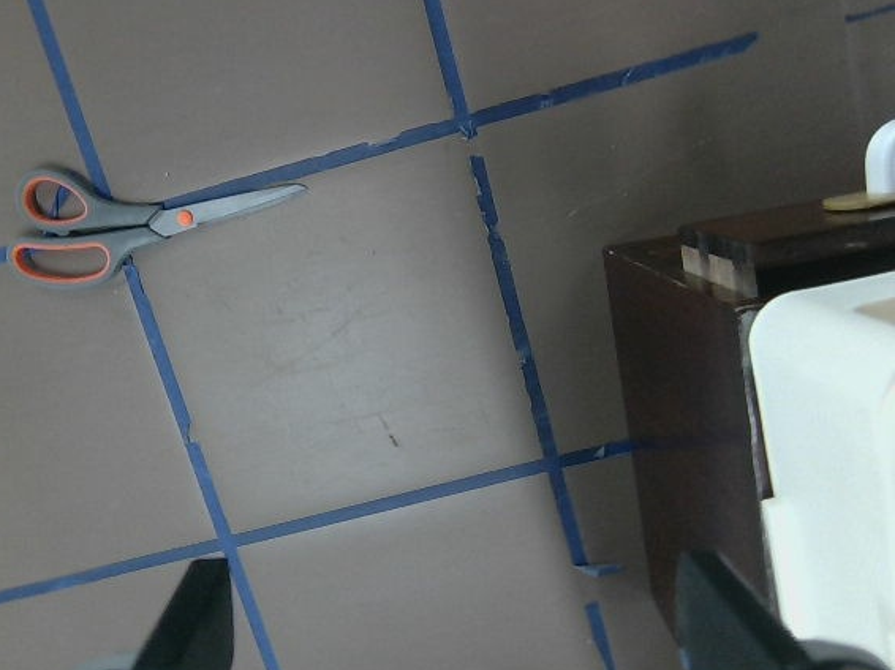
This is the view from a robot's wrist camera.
[request] tool tip to the scissors at pixel <57, 199>, distance please
(Unit: centimetres)
[reply] 38.2
[request] left or right for the handle at pixel <113, 245>
[reply] left
[request] If I'm looking through this camera, how far away is the handle at pixel <113, 245>? (Unit: centimetres)
[reply] 44.8
[request] Which way in the onboard image, up or down, gets the tool pointing at the handle at pixel <113, 245>?
[reply] up
